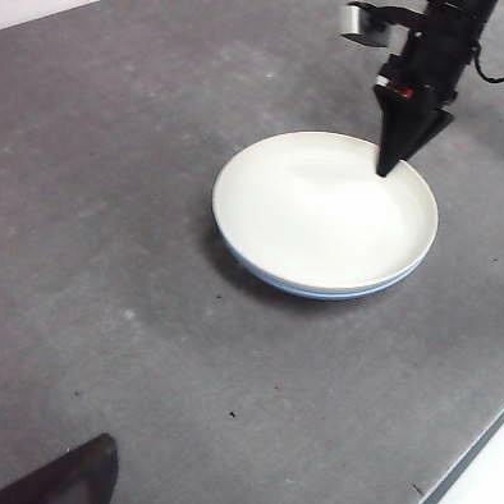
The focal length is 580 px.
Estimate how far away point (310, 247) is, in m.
0.56
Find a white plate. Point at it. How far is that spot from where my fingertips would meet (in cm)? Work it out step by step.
Where the fingertips would meet: at (339, 447), depth ~ 12.3 cm
White plate: at (306, 211), depth ~ 58.7 cm
Forward = object depth - fingertip depth = 58.7 - 12.3 = 46.4 cm
Right of the fingertips ~ -3.0 cm
Down from the fingertips ~ -12.7 cm
Total distance = sqrt(forward**2 + right**2 + down**2) = sqrt(46.4**2 + (-3.0)**2 + (-12.7)**2) = 48.2 cm
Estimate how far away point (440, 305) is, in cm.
56.9
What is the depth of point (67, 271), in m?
0.54
